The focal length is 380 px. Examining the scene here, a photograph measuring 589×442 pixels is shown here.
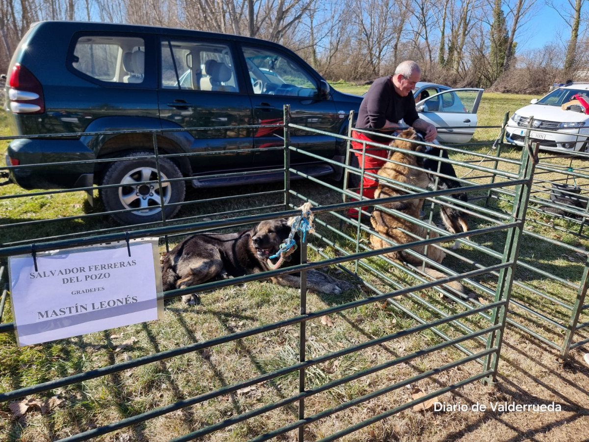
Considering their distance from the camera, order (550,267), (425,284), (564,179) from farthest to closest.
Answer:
(564,179) → (550,267) → (425,284)

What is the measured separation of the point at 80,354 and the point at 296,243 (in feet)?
6.93

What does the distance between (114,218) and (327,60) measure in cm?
3090

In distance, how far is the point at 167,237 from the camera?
455 centimetres

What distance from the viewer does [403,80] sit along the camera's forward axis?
4422 millimetres

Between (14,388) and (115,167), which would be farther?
(115,167)

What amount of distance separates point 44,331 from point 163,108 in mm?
3982

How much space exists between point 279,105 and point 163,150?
69.8 inches

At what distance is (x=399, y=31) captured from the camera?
101 feet

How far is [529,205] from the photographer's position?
580 centimetres

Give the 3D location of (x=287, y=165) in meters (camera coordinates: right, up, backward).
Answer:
(-0.08, 0.65, -4.46)

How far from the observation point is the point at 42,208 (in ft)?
18.6

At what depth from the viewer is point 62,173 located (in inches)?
173

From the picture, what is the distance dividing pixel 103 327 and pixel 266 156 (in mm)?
4380

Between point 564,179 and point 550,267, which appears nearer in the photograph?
point 550,267

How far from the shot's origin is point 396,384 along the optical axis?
6.85 ft

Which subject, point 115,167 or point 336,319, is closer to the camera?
point 336,319

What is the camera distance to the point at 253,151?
17.6 feet

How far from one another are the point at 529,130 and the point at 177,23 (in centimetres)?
2231

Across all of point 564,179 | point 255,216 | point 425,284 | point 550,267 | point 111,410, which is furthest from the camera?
point 564,179

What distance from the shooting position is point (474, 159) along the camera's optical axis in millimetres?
9578

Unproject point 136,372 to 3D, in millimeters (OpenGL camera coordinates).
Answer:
(-1130, -1084, -2695)

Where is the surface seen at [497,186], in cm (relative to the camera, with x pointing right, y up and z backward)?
(114, 19, -210)
